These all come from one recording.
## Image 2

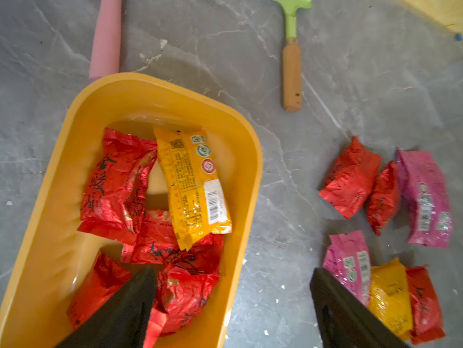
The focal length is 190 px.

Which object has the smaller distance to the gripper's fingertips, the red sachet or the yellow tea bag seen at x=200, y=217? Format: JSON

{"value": "yellow tea bag"}

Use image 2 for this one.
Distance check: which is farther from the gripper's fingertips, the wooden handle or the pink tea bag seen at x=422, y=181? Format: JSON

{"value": "pink tea bag"}

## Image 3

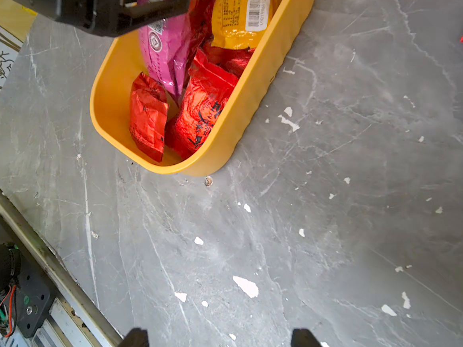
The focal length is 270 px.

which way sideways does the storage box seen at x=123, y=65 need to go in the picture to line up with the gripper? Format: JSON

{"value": "right"}

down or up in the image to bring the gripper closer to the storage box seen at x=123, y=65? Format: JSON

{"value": "up"}

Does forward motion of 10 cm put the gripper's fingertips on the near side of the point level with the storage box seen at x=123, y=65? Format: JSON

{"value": true}

